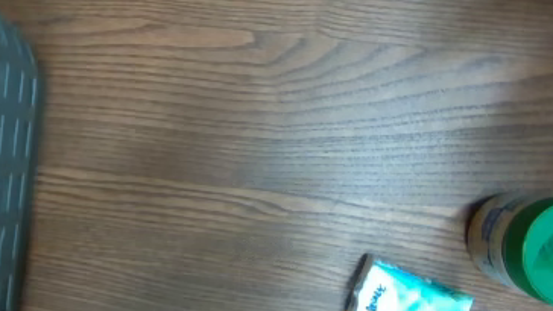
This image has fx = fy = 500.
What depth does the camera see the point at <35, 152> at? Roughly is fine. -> approximately 37 cm
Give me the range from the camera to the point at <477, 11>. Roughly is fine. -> approximately 39 cm
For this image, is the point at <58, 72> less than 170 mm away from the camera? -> no
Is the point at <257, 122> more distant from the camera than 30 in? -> no
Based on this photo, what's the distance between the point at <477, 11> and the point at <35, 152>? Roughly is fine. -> approximately 36 cm
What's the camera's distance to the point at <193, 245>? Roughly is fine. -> approximately 38 cm
